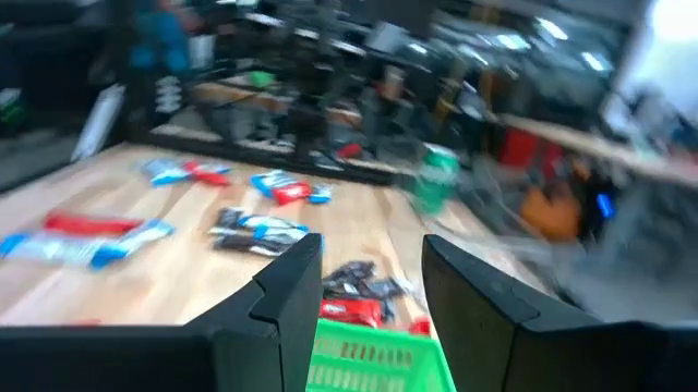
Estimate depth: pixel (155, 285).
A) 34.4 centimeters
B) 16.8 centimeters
A) 34.4 centimeters
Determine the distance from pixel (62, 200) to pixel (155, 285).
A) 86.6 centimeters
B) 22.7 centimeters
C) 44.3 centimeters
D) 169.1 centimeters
B) 22.7 centimeters
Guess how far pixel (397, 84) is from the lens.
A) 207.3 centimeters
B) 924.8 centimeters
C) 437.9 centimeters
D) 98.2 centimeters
C) 437.9 centimeters
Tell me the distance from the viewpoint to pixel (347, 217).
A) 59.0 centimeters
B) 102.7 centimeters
A) 59.0 centimeters
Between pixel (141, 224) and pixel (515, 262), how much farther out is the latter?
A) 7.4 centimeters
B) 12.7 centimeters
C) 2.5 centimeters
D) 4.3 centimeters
B) 12.7 centimeters
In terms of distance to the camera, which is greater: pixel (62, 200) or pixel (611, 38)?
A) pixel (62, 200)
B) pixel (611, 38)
B) pixel (611, 38)
